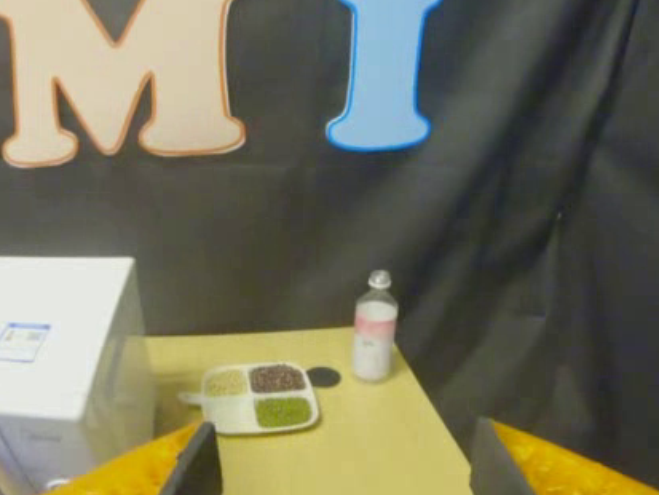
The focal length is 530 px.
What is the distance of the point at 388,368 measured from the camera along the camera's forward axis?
725 millimetres

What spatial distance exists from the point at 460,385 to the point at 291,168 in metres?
0.60

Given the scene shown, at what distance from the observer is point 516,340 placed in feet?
3.01

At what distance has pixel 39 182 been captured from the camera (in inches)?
25.74

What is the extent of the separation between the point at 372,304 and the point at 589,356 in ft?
1.48

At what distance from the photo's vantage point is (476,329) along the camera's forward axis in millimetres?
920

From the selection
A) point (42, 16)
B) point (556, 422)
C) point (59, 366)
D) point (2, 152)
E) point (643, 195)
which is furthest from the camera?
point (556, 422)

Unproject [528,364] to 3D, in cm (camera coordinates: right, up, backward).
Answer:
(38.8, -26.6, -92.1)

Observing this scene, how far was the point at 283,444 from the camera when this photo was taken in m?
0.60

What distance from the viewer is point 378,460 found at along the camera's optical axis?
0.58m

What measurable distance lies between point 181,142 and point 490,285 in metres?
0.59

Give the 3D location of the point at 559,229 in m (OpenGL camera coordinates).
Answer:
(0.413, 0.033, -0.849)

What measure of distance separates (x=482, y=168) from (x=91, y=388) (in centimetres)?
64.4

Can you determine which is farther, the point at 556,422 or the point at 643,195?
the point at 556,422

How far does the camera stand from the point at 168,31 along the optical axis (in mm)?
599

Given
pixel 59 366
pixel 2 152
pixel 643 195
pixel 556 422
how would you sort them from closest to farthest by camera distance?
pixel 59 366 → pixel 2 152 → pixel 643 195 → pixel 556 422

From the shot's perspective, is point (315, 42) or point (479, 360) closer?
point (315, 42)

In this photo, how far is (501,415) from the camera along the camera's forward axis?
96.9 cm

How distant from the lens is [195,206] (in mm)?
723

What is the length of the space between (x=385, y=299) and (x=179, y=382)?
1.096 ft

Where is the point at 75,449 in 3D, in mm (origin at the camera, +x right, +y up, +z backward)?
(-194, -178, -327)

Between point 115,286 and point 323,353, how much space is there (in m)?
0.40

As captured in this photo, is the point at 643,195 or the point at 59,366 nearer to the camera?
the point at 59,366
